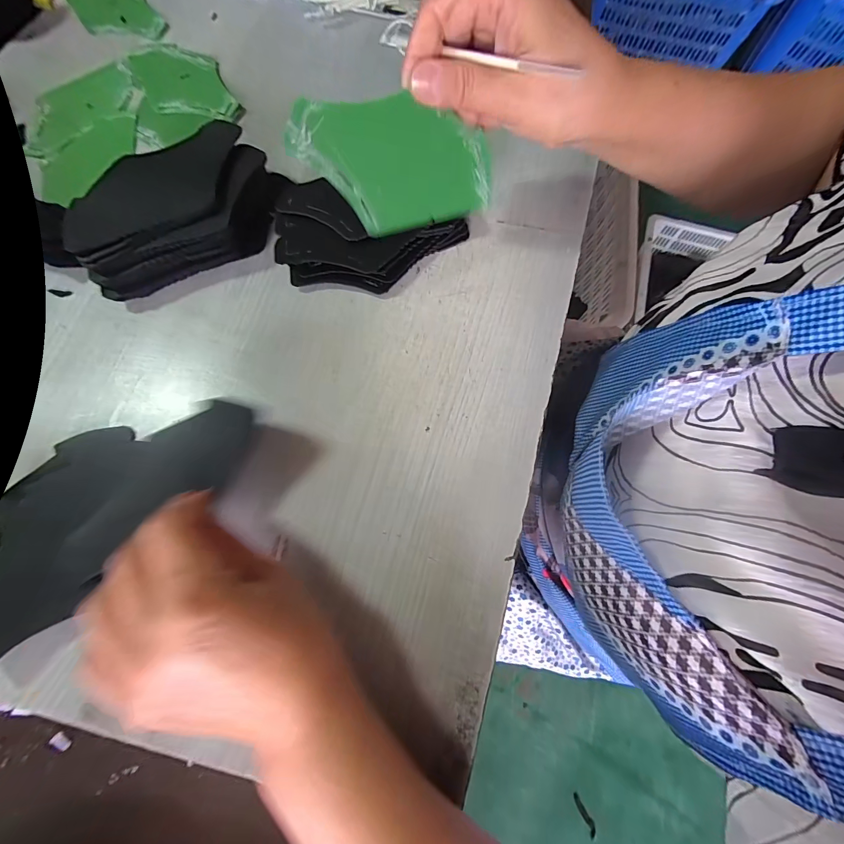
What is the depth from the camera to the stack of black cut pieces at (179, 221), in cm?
27.7
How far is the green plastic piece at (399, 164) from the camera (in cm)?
23.0
